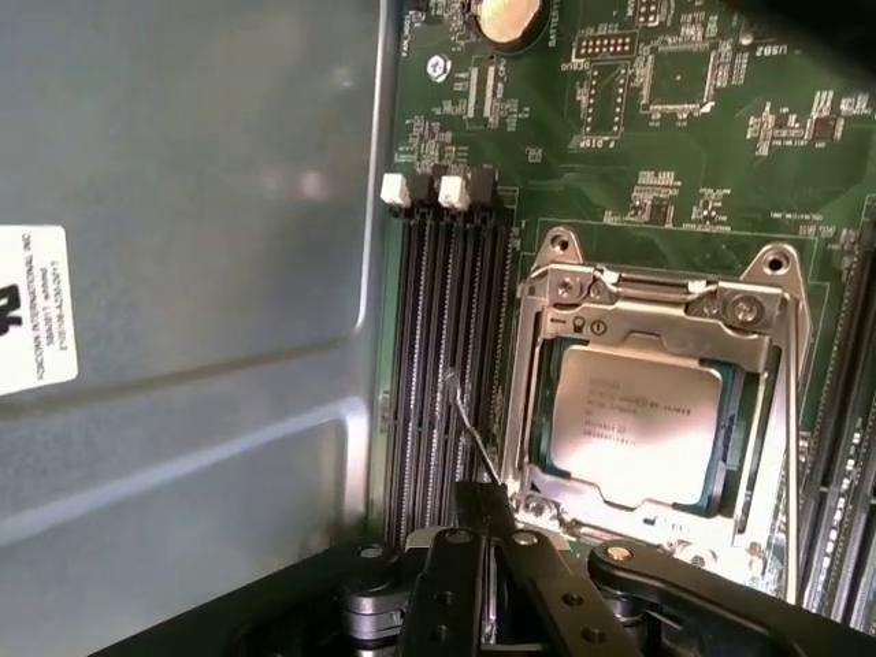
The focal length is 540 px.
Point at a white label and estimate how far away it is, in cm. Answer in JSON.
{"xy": [37, 342], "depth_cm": 10.0}
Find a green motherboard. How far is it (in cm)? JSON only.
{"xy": [674, 130], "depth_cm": 14.2}
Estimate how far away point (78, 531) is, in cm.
11.5
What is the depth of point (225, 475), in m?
0.150
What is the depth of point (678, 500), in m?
0.146
